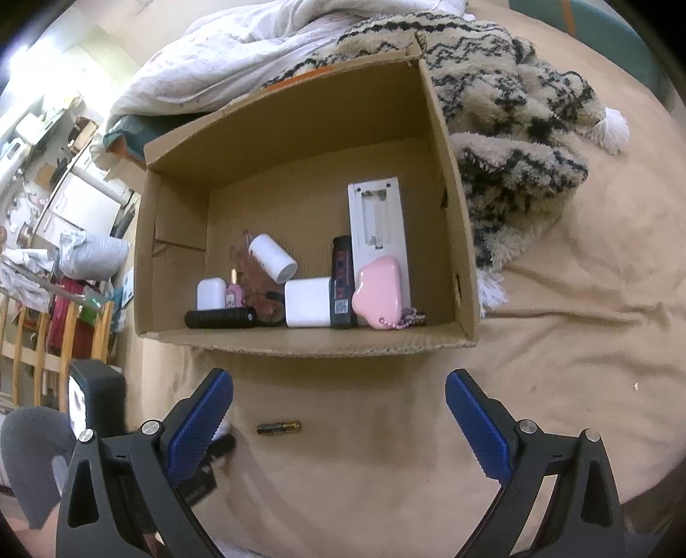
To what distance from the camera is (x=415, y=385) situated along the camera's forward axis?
0.627 feet

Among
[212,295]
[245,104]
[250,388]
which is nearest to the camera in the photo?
[245,104]

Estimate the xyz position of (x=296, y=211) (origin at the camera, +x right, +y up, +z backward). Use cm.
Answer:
(-4.6, 8.7, -25.2)

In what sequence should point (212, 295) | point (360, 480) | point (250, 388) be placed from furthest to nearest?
point (212, 295)
point (250, 388)
point (360, 480)

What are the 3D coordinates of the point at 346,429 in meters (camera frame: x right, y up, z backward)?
(0.004, -0.107, -0.197)

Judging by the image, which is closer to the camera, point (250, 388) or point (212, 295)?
point (250, 388)

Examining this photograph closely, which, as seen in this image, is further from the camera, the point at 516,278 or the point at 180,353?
the point at 180,353

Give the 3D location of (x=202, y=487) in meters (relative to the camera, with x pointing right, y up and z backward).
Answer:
(-0.102, -0.139, -0.136)

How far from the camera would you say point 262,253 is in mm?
238

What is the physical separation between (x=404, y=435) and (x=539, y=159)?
0.236 meters

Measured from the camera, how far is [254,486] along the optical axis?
20.0 centimetres

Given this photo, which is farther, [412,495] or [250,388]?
[250,388]

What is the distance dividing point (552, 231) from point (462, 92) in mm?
159

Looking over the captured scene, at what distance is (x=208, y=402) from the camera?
0.273 feet

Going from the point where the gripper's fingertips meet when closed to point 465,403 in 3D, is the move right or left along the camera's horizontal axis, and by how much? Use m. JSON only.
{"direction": "right", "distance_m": 0.047}

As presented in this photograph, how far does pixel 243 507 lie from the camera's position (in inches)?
7.67

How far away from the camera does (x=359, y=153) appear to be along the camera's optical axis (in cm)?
23.1

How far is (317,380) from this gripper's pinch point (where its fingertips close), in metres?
0.097

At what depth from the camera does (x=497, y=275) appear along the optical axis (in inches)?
7.42

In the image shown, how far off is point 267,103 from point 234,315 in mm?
192

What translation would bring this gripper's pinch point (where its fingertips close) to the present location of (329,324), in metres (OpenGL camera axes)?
(-0.011, 0.015, -0.085)

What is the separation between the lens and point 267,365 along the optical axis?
0.777 ft

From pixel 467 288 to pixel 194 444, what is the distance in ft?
0.456

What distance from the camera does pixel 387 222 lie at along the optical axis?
0.671ft

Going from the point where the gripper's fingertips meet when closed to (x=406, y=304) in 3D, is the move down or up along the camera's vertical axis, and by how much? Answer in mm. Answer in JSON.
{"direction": "up", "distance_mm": 32}

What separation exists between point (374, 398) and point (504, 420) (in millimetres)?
138

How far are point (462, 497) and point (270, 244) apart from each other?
0.279 metres
